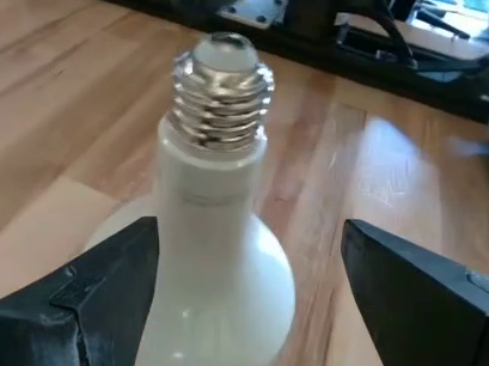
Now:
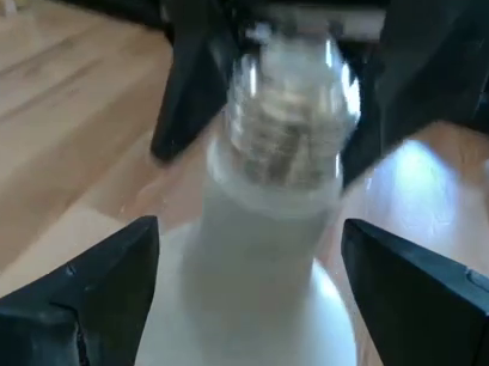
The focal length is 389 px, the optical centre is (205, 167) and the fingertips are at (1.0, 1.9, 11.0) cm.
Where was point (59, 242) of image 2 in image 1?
[46, 211]
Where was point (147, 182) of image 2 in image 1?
[126, 158]
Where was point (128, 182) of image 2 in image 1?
[109, 157]
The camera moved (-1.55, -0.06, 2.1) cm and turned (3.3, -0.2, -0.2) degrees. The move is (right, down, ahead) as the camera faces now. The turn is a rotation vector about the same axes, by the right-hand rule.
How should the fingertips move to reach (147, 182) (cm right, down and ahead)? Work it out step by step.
Same point in image 1: (126, 158)
Lens distortion: small
With the camera's turn undone = (126, 158) rotated by (-3.3, 0.2, 0.2) degrees = (127, 180)
Shift in x = 127 - 147 = -20 px
Pixels from centre = 127 - 205 = -78 px
Depth = (focal length × move right - pixels from centre × move ahead) / shift = (389 × (-1.55) - (-78) × 2.1) / (-20) = (-602.95 - (-163.8)) / (-20) = -439.15 / (-20) = 22.0 cm
Right of the camera = (x - centre x) × depth / focal length = (147 - 205) × 22.0 / 389 = -3.3 cm
Down from the camera = (y - centre y) × depth / focal length = (182 - 167) × 22.0 / 389 = 0.8 cm
Offset = (right, down, depth) - fingertips = (-3.3, 0.8, 22.0) - (1.0, 1.9, 11.0) = (-4.3, -1.1, 11.0) cm
Would closing now pinch that exact spot? no
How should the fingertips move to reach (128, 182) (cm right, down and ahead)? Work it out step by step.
Same point in image 1: (109, 157)
Lens distortion: small
With the camera's turn undone = (109, 157) rotated by (-3.3, 0.2, 0.2) degrees = (110, 179)
Shift in x = 110 - 128 = -18 px
Pixels from centre = 110 - 205 = -95 px
Depth = (focal length × move right - pixels from centre × move ahead) / shift = (389 × (-1.55) - (-95) × 2.1) / (-18) = (-602.95 - (-199.5)) / (-18) = -403.45 / (-18) = 22.4 cm
Right of the camera = (x - centre x) × depth / focal length = (128 - 205) × 22.4 / 389 = -4.4 cm
Down from the camera = (y - centre y) × depth / focal length = (182 - 167) × 22.4 / 389 = 0.9 cm
Offset = (right, down, depth) - fingertips = (-4.4, 0.9, 22.4) - (1.0, 1.9, 11.0) = (-5.4, -1.0, 11.4) cm
Would closing now pinch that exact spot? no
